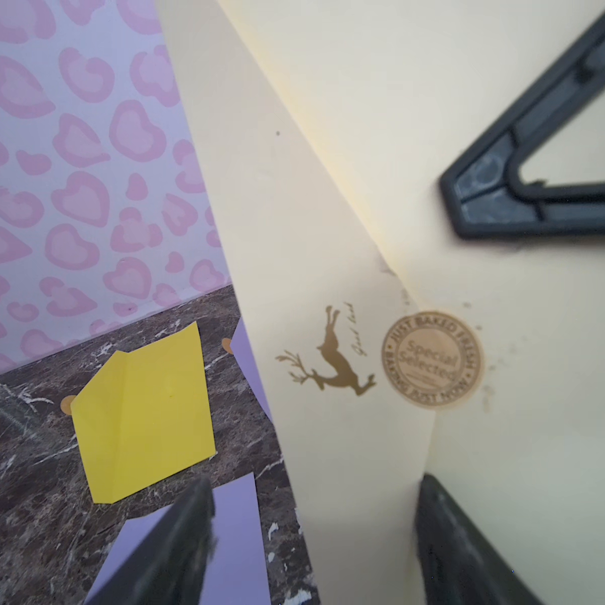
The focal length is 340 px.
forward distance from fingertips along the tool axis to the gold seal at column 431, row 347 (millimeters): 6
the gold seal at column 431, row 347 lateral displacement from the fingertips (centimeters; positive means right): +3
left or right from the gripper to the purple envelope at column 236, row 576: left
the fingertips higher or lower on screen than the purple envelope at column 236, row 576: higher
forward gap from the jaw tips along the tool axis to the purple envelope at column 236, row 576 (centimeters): 9
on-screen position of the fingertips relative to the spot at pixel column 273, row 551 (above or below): above
